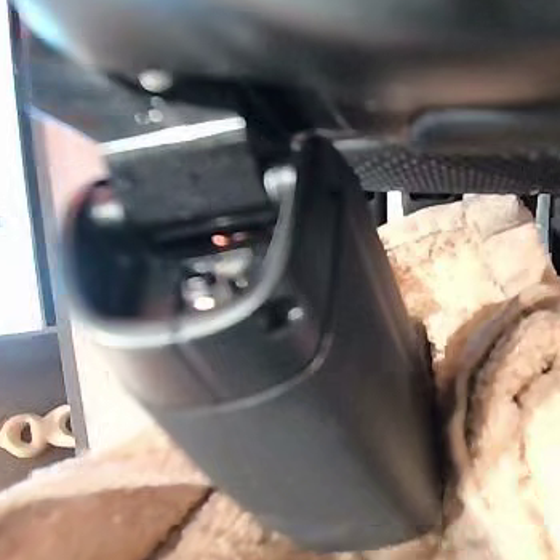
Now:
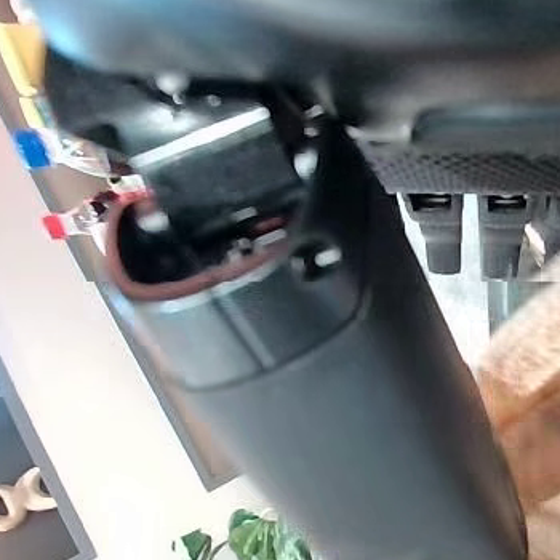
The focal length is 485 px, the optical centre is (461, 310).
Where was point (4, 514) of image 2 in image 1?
[27, 441]
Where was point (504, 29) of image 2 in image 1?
on the gripper
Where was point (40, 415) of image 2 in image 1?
[87, 357]
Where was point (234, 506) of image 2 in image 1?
hidden
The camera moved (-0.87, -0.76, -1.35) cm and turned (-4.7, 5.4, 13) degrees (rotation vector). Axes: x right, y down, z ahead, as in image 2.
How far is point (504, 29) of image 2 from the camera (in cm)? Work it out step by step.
In image 1: it moves with the camera, so can't triangulate
Depth by eye ~ 4.8 cm
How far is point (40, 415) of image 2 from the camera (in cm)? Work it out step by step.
In image 1: (87, 357)
Lens distortion: small
Without the rotation = (87, 357) rotated by (4.7, -5.4, -13) degrees = (32, 413)
Disparity in x = 32 - 40 = -8 px, too small to triangulate
Depth by eye ~ 133.1 cm
